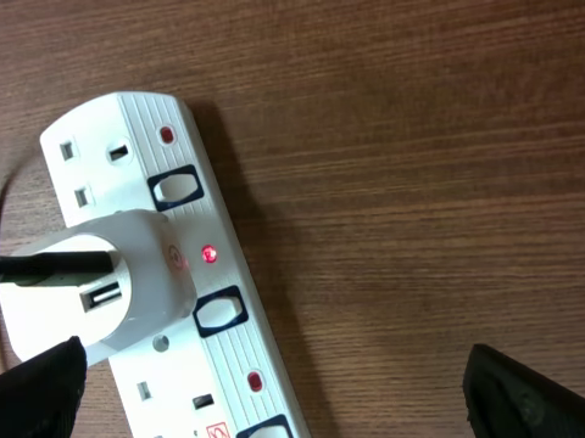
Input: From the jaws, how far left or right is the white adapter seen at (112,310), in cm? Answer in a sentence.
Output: The lateral offset of the white adapter seen at (112,310) from the gripper fingertips is 5.3 cm left.
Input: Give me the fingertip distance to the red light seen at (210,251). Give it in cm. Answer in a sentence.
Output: The distance separating the red light seen at (210,251) from the fingertips is 7.8 cm.
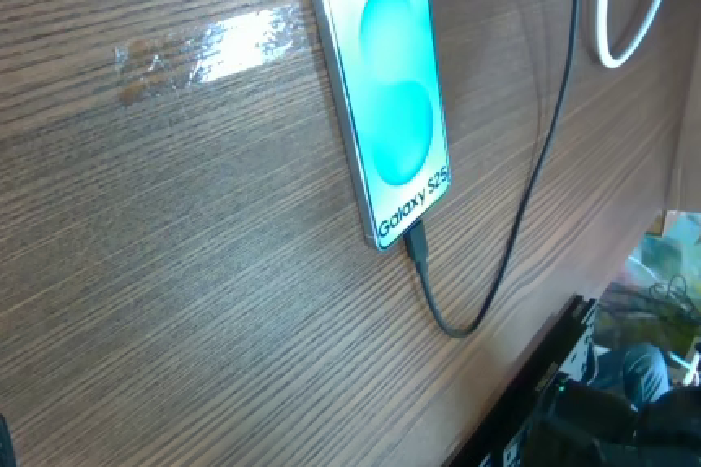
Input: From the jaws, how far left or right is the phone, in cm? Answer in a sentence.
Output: The lateral offset of the phone from the gripper fingertips is 4.2 cm right.
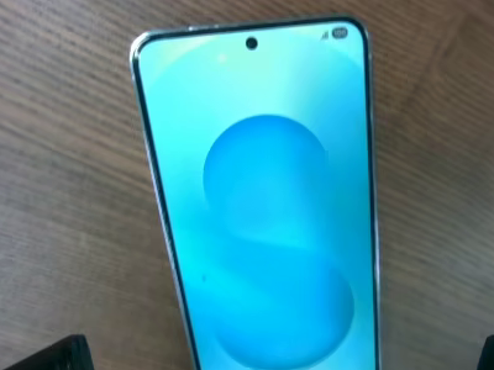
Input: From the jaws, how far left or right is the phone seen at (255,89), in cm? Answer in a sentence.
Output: The lateral offset of the phone from the gripper fingertips is 1.0 cm left.
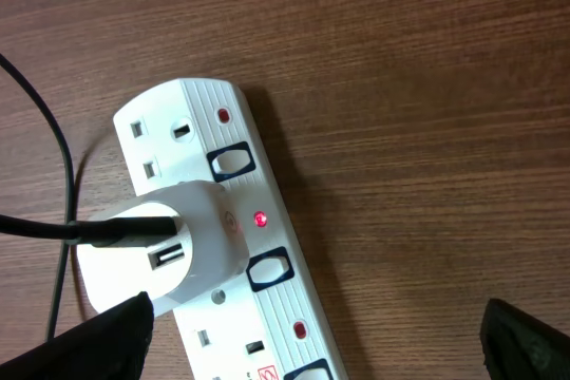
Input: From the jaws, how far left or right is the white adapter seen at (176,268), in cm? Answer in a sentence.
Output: The lateral offset of the white adapter seen at (176,268) from the gripper fingertips is 5.3 cm left.
